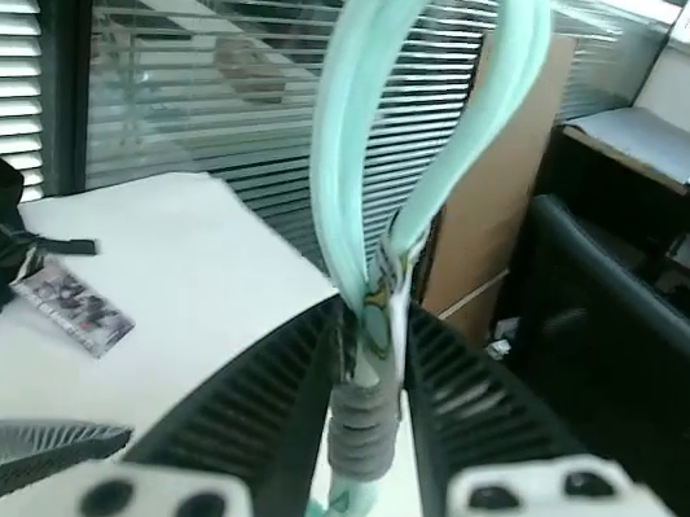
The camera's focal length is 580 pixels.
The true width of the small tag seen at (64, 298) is 4.6 cm.
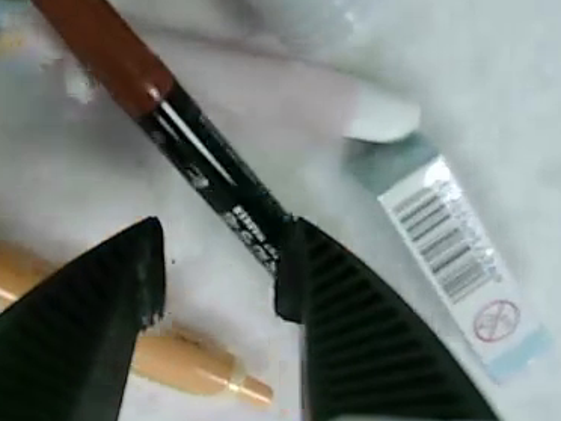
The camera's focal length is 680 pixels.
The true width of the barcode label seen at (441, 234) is 1.4 cm.
